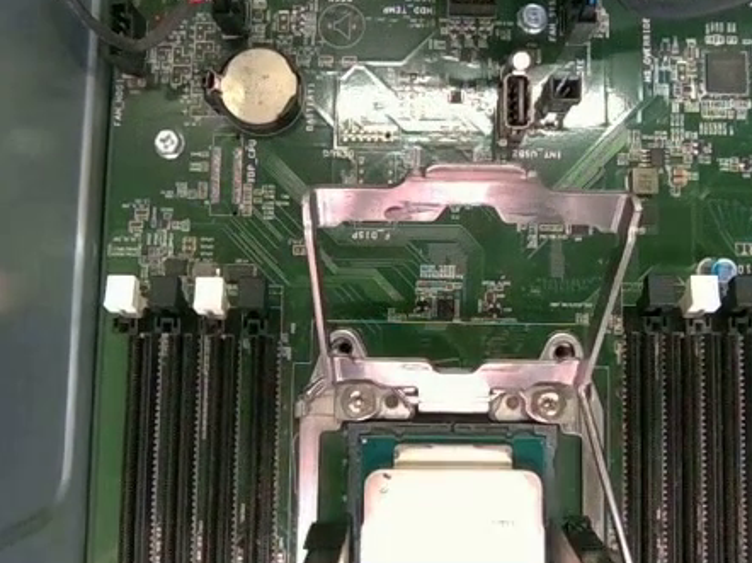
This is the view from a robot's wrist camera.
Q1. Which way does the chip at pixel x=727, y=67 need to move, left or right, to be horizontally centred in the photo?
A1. Left.

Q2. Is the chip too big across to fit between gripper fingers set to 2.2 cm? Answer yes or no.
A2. No.

